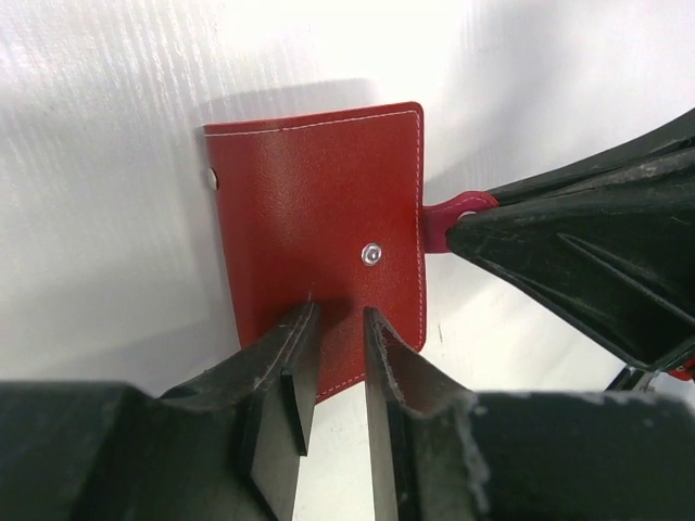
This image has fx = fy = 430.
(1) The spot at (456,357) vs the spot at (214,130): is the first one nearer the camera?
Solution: No.
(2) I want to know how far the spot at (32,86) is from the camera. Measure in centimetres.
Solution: 10.5 centimeters.
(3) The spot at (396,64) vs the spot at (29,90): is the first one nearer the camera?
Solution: No.
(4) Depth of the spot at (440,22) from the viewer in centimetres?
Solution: 17.9 centimeters.
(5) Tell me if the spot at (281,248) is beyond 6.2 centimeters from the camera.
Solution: Yes.
